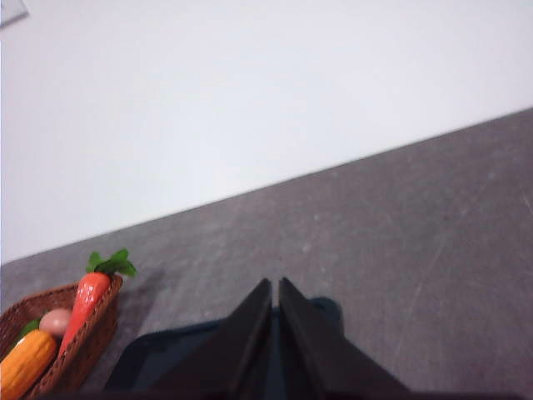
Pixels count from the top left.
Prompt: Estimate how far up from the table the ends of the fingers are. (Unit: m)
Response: 0.212 metres

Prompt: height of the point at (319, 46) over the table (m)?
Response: 0.222 metres

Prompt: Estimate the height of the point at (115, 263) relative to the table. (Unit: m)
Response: 0.085 metres

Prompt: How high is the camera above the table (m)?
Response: 0.287 metres

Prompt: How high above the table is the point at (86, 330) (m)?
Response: 0.060 metres

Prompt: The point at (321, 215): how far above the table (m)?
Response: 0.000 metres

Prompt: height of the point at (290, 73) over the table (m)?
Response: 0.197 metres

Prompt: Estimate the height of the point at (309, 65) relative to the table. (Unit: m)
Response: 0.200 metres

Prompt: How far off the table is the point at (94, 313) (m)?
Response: 0.061 metres

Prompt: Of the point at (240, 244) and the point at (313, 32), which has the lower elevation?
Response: the point at (240, 244)

